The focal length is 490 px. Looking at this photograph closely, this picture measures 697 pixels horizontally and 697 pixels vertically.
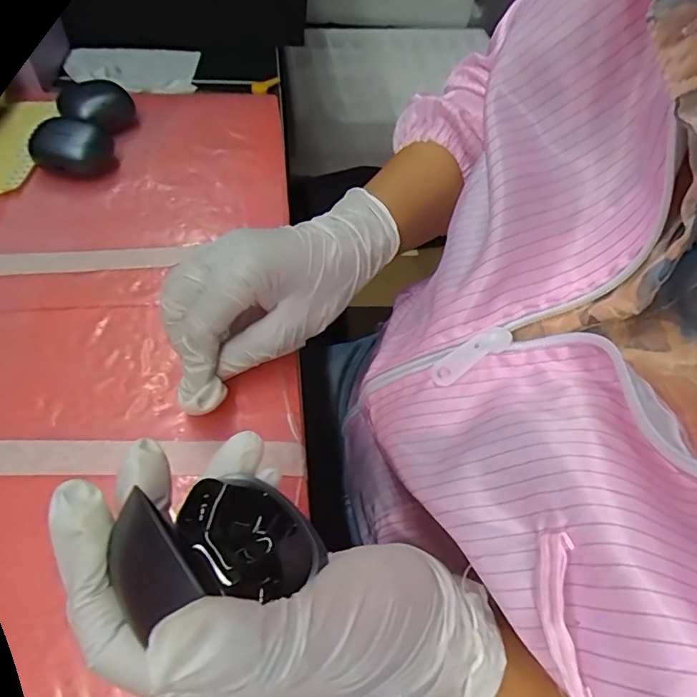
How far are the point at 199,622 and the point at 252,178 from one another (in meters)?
0.360

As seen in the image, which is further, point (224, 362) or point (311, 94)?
point (311, 94)

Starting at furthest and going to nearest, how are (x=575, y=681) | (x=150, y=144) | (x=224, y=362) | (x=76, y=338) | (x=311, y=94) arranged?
(x=311, y=94) > (x=150, y=144) > (x=76, y=338) > (x=224, y=362) > (x=575, y=681)

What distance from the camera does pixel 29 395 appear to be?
275mm

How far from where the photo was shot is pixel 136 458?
0.576 ft

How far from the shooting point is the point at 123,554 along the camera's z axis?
14.9 centimetres

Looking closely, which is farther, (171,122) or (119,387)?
(171,122)

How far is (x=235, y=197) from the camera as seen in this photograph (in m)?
0.395

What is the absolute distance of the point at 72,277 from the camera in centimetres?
32.8

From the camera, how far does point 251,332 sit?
0.269 meters

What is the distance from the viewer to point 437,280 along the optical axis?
0.234 m

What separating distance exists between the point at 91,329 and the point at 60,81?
0.304 meters

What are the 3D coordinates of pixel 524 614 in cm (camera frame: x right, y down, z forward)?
(5.3, 8.0, 14.8)

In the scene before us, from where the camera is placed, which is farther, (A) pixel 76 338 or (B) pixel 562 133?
(A) pixel 76 338

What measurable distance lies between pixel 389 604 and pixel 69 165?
0.376m

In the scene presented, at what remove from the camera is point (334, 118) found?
3.291 feet

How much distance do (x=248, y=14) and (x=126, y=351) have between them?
0.341m

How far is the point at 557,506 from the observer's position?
14.3 cm

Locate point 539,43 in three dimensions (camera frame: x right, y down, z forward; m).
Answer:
(0.077, -0.124, 0.200)

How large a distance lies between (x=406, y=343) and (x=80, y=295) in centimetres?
21.9

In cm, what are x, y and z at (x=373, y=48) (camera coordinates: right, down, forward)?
(5.8, -70.8, 116.3)

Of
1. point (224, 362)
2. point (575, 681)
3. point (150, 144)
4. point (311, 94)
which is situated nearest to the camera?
point (575, 681)

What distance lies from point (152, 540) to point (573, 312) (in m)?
0.166
